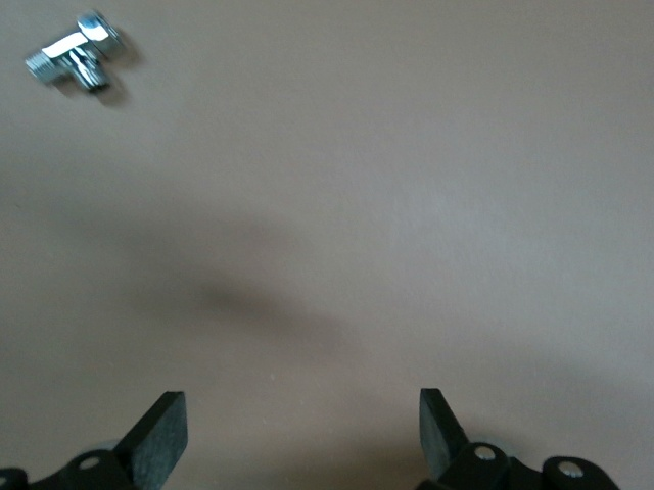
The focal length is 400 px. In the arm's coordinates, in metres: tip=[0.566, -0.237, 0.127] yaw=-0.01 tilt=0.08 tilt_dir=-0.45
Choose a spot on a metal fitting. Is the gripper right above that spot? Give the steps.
Metal fitting: at (76, 53)
Spot straight below the gripper: (303, 311)
Offset right in the image ≈ -0.141 m
Offset up in the image ≈ 0.180 m
Image right, in the arm's axes = (cos(yaw), sin(yaw)) = (cos(-0.01), sin(-0.01)) = (1.000, -0.010)
Image up, in the arm's axes = (-sin(yaw), cos(yaw)) = (0.010, 1.000)
Move = offset right · image right + offset up · image up = -0.141 · (1.000, -0.010) + 0.180 · (0.010, 1.000) = (-0.139, 0.181) m
Target = tip + move = (0.566, -0.237) + (-0.139, 0.181) = (0.427, -0.056) m
Length of the move = √((-0.139)² + 0.181²) = 0.228 m
Lined up (within 0.02 m)? 0.228 ≥ 0.02, so no
